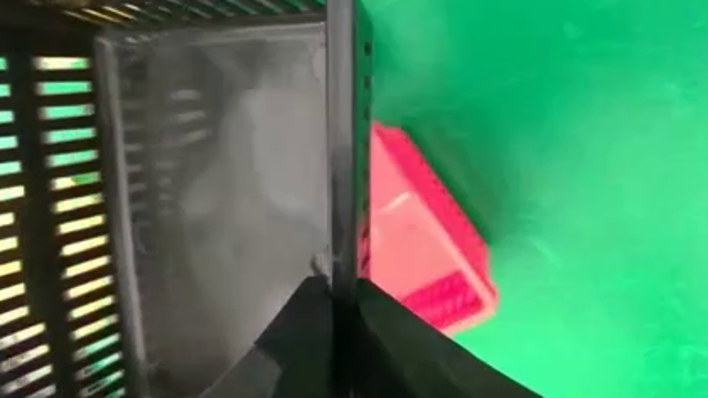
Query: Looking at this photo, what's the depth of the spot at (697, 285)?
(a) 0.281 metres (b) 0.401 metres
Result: (a)
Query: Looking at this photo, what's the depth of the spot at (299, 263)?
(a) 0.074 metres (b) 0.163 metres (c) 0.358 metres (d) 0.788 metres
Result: (b)
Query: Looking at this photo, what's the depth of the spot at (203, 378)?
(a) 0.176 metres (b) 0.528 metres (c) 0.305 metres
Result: (a)
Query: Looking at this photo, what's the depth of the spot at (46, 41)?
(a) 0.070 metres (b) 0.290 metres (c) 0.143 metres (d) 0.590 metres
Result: (c)
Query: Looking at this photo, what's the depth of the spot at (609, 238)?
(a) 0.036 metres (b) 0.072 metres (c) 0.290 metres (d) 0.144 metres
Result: (c)
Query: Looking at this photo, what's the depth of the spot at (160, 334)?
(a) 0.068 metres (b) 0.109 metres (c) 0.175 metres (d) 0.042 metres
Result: (c)
